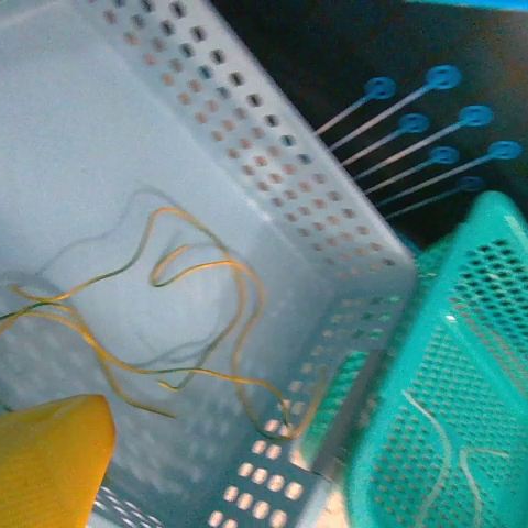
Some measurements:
1. Move the jaws to point at the white perforated basket @ <112, 110>: how far each way (inches)?
Left by 5.1 inches, then up by 1.5 inches.
2. I need the approach-axis distance from the fingertips to the white perforated basket @ <112, 110>. Answer in inches.
8.0 inches.
3. By how much, and which way, is the teal basket @ <501, 340> off to the side of the gripper (inches)?
Right by 6.9 inches.
4. How far ahead along the tool axis is the teal basket @ <501, 340> from the TCP (inches)?
10.9 inches.
